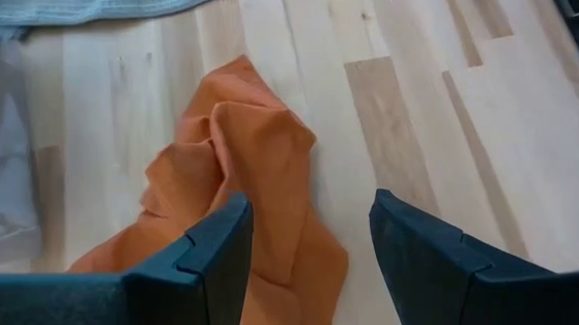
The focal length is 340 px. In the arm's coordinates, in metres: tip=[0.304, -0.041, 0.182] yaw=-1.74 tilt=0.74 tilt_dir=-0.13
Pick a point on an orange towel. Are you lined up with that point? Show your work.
Orange towel: pixel (256, 178)
Going straight down, the gripper lands at: (301, 252)
Gap right in the picture ≈ -0.030 m
Gap up in the picture ≈ 0.043 m
Picture right, in the arm's axes = (cos(yaw), sin(yaw)) = (cos(-1.74), sin(-1.74)) = (-0.168, -0.986)
Picture up, in the arm's axes = (-sin(yaw), cos(yaw)) = (0.986, -0.168)
Move = gap right · picture right + gap up · picture up = -0.030 · (-0.168, -0.986) + 0.043 · (0.986, -0.168) = (0.047, 0.022) m
Target = tip + move = (0.304, -0.041) + (0.047, 0.022) = (0.351, -0.019) m
Distance to move = √(0.047² + 0.022²) = 0.052 m
Lined up (within 0.02 m)? 0.052 ≥ 0.02, so no
